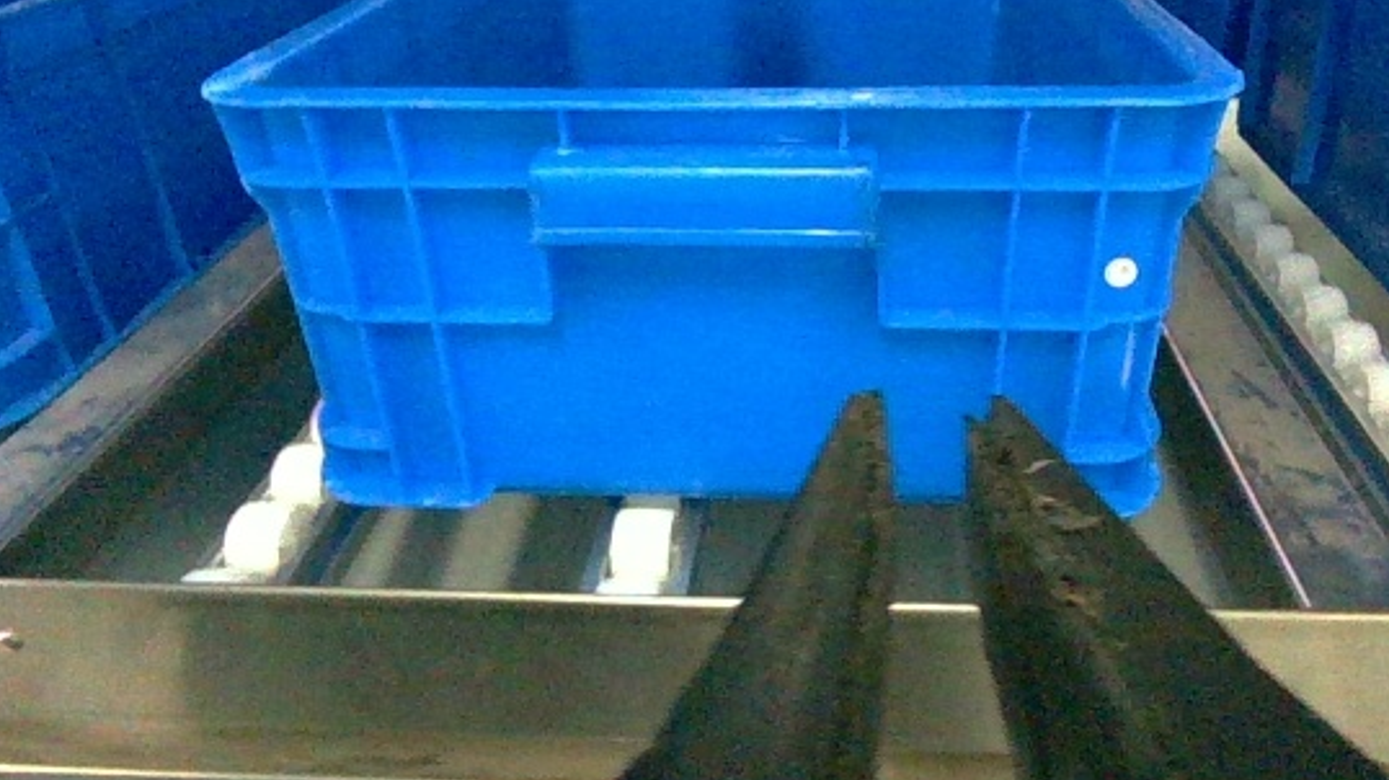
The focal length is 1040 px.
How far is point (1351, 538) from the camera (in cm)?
34.2
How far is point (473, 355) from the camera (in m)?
0.353
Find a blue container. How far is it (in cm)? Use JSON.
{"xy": [657, 171], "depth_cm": 30.2}
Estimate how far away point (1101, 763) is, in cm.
6.9
